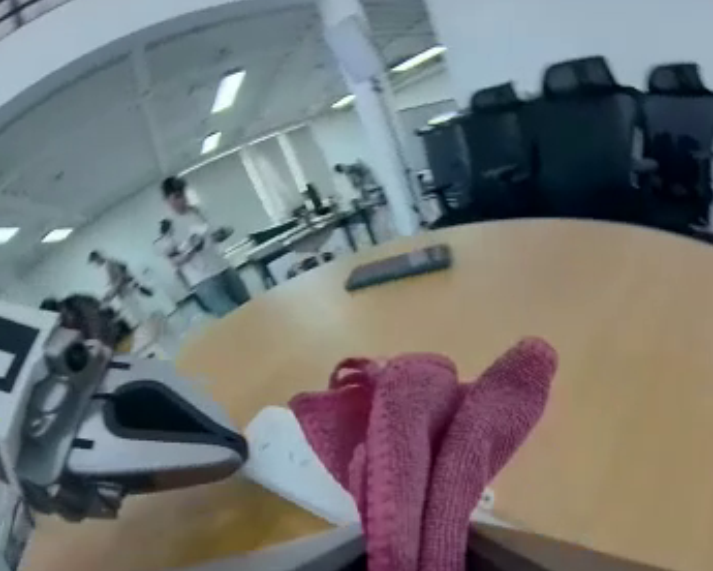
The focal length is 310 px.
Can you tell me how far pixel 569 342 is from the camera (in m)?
0.23

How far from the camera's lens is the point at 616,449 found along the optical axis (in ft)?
0.43

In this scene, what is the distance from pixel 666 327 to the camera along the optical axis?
7.61 inches

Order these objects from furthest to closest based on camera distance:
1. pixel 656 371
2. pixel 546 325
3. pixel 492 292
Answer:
pixel 492 292 → pixel 546 325 → pixel 656 371

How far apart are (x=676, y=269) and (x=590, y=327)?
17.3 cm

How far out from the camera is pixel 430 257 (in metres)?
0.47

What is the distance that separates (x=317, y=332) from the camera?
41.1 centimetres

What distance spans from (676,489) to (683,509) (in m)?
0.01

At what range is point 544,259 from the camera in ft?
1.23

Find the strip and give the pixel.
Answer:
(292, 468)

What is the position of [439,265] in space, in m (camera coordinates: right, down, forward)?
(0.117, -0.031, 0.446)

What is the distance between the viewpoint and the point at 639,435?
13.0 centimetres

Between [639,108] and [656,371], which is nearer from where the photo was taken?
[656,371]

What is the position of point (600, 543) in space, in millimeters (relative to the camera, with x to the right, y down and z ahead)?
(119, 124, 90)

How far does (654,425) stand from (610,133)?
1.58 m

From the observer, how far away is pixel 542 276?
0.34 metres

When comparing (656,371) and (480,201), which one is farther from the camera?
(480,201)

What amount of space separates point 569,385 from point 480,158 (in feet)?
6.98

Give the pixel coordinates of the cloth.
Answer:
[416, 503]
